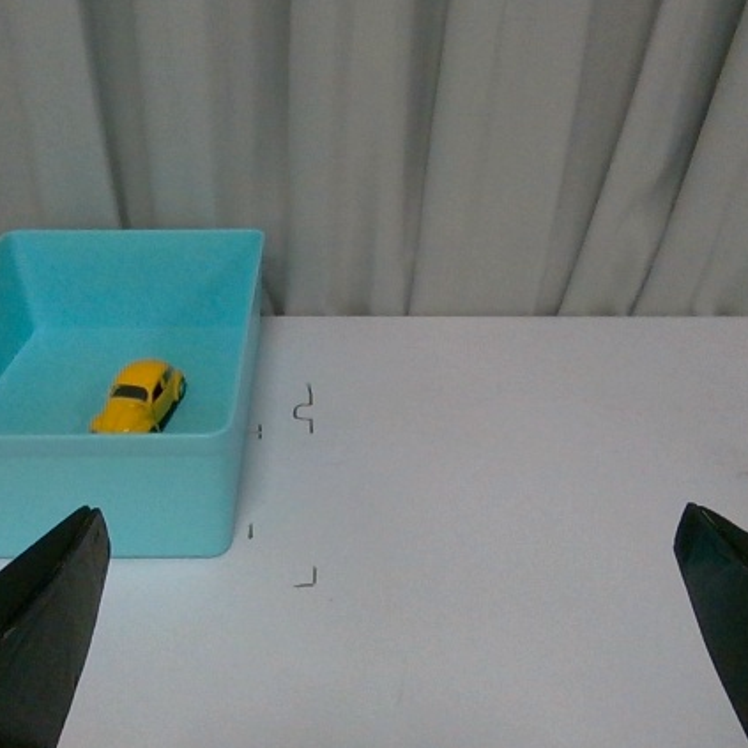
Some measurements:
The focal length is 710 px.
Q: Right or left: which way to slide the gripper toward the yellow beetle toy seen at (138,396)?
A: left
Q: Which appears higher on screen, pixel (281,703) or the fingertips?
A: the fingertips
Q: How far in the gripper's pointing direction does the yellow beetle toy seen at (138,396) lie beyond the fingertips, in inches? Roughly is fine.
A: 13 inches
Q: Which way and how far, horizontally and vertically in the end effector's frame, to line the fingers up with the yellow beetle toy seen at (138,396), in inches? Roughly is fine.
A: left by 5 inches, then down by 8 inches
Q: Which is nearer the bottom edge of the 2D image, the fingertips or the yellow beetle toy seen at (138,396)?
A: the fingertips
